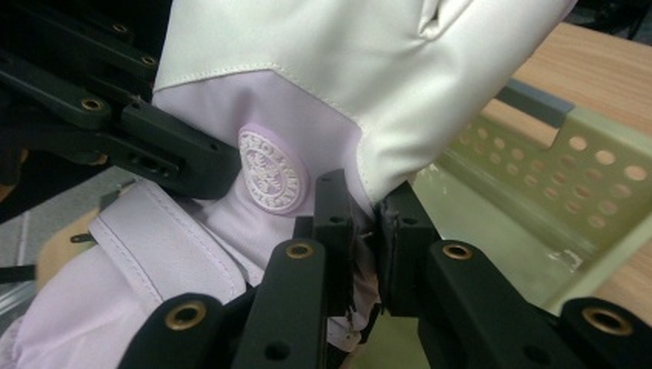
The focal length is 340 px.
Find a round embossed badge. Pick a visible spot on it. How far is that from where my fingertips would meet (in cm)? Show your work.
Where the fingertips would meet: pixel (351, 203), depth ≈ 11.2 cm
Round embossed badge: pixel (274, 157), depth ≈ 10.2 cm
Ahead = object depth - fingertip depth = 10.2 - 11.2 = -1.0 cm
Right of the fingertips ≈ -2.4 cm
Down from the fingertips ≈ -1.5 cm
Distance = sqrt(ahead^2 + right^2 + down^2) = sqrt((-1.0)^2 + (-2.4)^2 + (-1.5)^2) = 3.0 cm
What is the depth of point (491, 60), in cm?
7.8
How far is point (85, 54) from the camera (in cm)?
12.7
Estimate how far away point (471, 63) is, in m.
0.078
